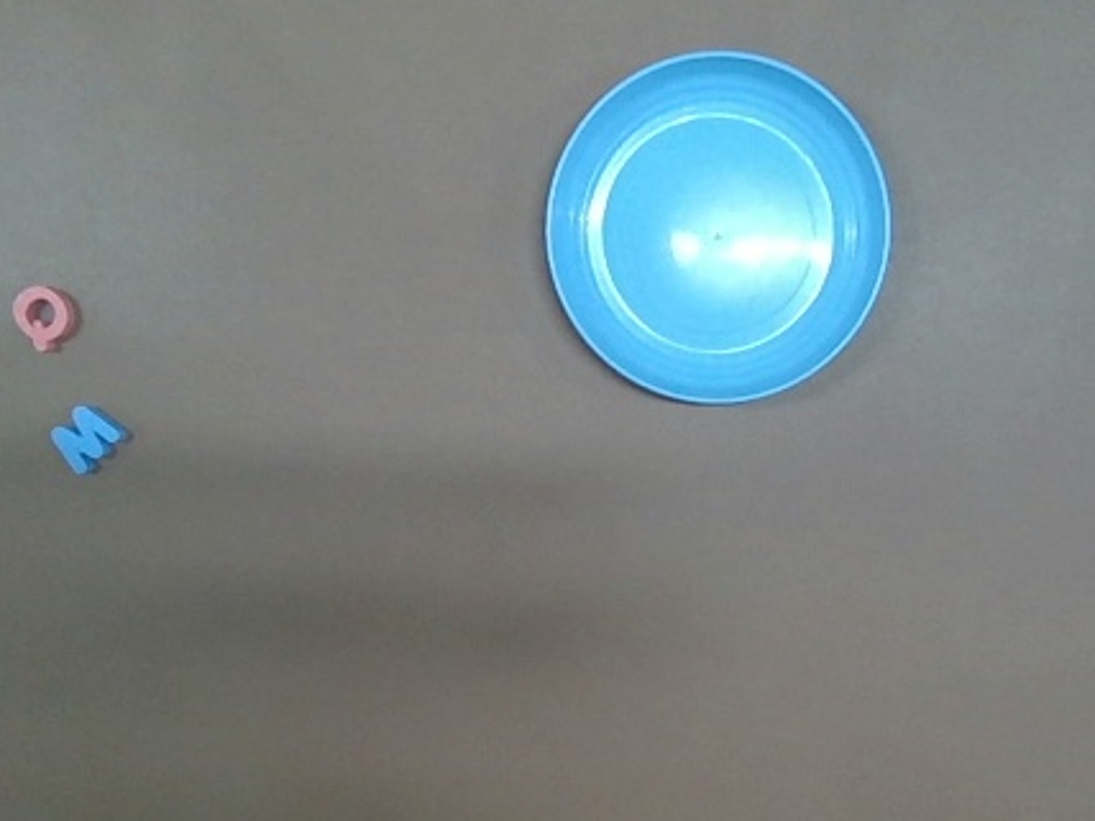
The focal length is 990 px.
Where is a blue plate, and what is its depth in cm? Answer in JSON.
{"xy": [717, 223], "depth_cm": 58.2}
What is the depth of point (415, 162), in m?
0.585
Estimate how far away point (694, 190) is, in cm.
58.0
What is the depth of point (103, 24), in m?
0.575
